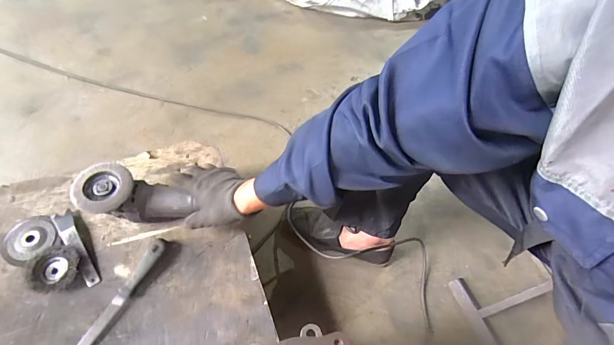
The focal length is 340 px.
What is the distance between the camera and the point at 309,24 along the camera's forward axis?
133.3cm

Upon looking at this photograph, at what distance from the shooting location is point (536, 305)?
0.744 m

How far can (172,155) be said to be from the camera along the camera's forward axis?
723mm

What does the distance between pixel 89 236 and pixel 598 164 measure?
73.2cm

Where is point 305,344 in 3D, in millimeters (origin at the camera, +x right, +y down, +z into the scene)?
(-2, 182, 349)

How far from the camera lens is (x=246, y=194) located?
0.507 meters

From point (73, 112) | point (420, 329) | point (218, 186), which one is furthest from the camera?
point (73, 112)

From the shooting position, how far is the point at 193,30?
4.090ft

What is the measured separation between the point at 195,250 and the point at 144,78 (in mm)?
701

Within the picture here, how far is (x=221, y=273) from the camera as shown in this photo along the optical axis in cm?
59.4

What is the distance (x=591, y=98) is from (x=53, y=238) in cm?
75.4

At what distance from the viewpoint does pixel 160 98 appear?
1.034m

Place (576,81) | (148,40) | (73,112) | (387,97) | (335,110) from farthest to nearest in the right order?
1. (148,40)
2. (73,112)
3. (335,110)
4. (387,97)
5. (576,81)

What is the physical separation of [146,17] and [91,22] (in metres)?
0.192

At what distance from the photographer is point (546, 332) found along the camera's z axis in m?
0.708

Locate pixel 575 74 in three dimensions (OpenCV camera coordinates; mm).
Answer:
(159, -58, 204)

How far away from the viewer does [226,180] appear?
555 mm

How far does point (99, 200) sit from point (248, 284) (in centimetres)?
29.3

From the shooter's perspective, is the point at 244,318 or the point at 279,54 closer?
the point at 244,318

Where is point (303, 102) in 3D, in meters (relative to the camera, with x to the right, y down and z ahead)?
(-0.014, -0.218, 1.053)

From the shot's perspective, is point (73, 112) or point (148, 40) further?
point (148, 40)

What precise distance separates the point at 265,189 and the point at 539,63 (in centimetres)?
35.3

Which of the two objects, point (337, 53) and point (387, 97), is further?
point (337, 53)
